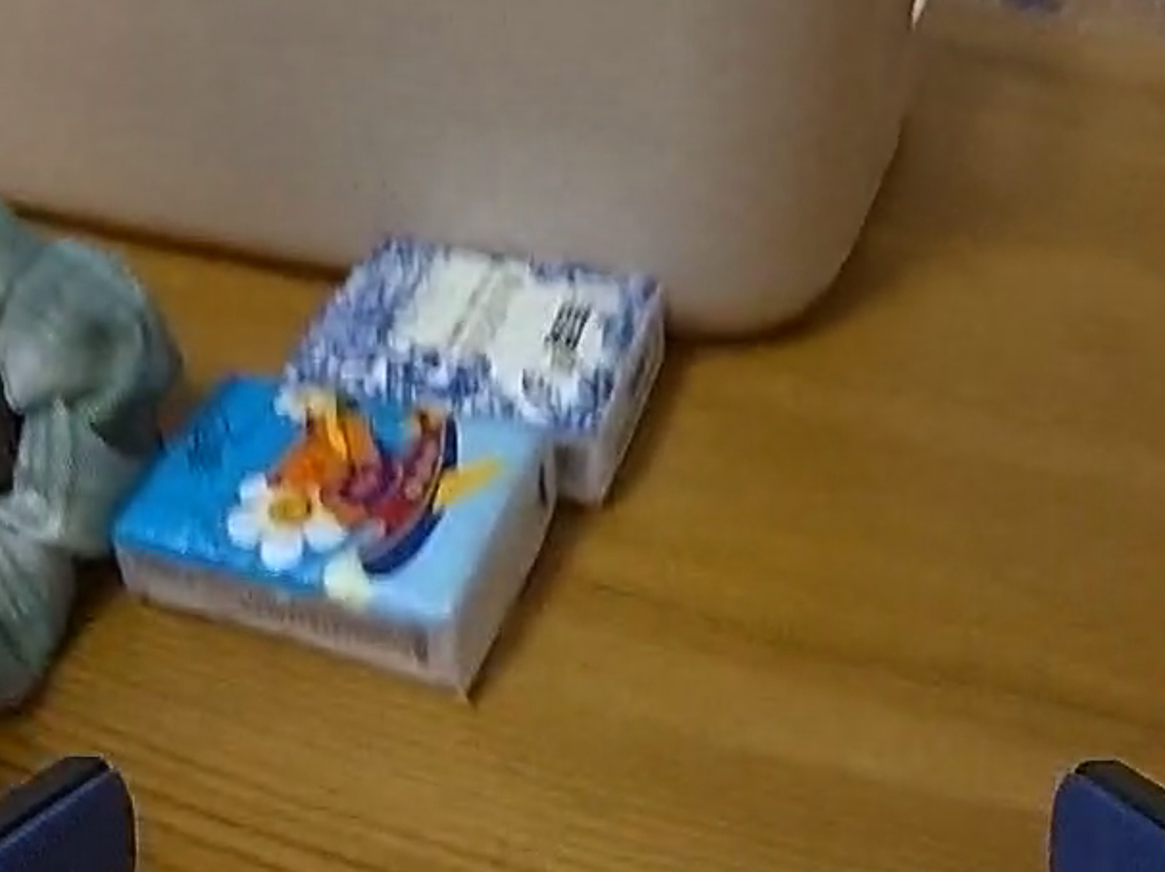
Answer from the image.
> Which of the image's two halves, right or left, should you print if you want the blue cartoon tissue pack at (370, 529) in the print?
Left.
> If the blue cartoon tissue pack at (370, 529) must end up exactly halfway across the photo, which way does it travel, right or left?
Right.
